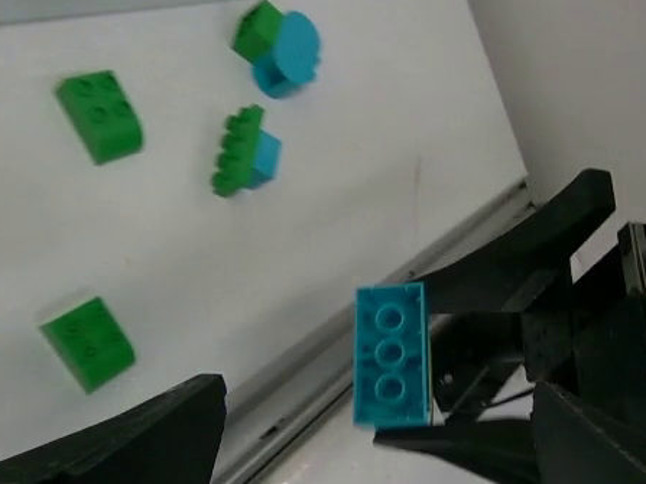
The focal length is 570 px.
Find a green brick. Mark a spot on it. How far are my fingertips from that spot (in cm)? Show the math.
Where the fingertips would meet: pixel (374, 391), depth ≈ 14.9 cm
Green brick: pixel (103, 119), depth ≈ 33.4 cm
Ahead = object depth − fingertip depth = 33.4 − 14.9 = 18.5 cm
Right of the fingertips ≈ -16.8 cm
Down from the fingertips ≈ -14.0 cm
Total distance = √(ahead² + right² + down²) = √(18.5² + (-16.8)² + (-14.0)²) = 28.6 cm
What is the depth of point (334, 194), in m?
0.495
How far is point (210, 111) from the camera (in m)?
0.411
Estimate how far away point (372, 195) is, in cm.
52.9
